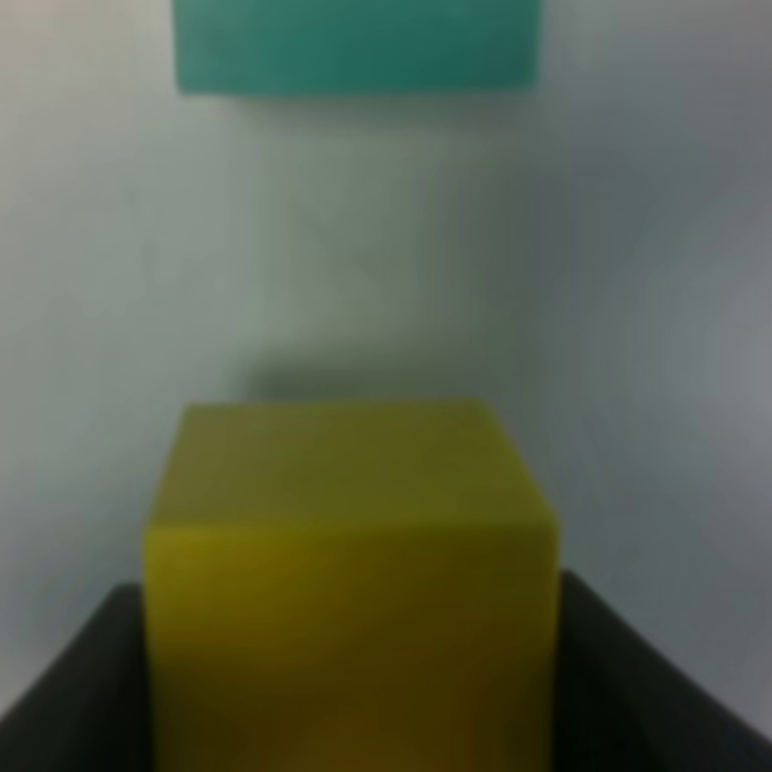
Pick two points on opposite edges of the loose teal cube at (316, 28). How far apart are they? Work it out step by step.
Real size ≈ 5.0 cm
Edges: (173, 28), (538, 28)
Apparent size = 538 - 173 = 365 px
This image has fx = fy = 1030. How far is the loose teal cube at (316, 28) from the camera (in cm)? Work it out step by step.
Depth = focal length · real size / apparent size = 1030 · 5.0 / 365 = 14.1 cm
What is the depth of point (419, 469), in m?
0.120
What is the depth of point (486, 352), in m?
0.163
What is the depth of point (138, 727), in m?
0.110
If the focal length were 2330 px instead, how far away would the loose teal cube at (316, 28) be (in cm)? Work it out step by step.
Depth = focal length · real size / apparent size = 2330 · 5.0 / 365 = 31.9 cm
